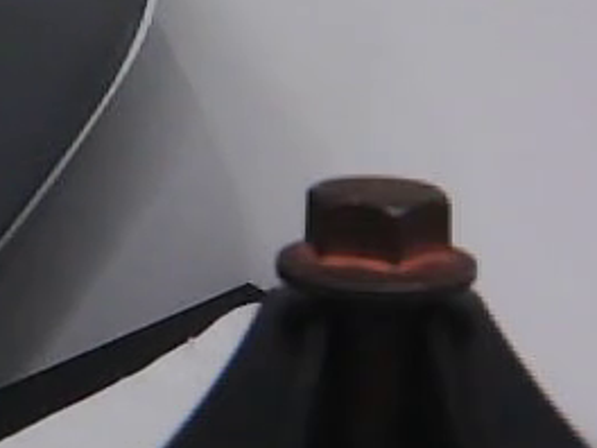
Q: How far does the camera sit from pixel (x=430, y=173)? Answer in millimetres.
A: approx. 798 millimetres
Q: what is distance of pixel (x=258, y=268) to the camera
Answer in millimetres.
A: approx. 898 millimetres
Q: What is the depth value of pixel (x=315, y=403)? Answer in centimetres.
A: approx. 9.9 centimetres
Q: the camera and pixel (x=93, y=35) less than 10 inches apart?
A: no
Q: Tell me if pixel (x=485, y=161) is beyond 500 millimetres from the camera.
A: yes
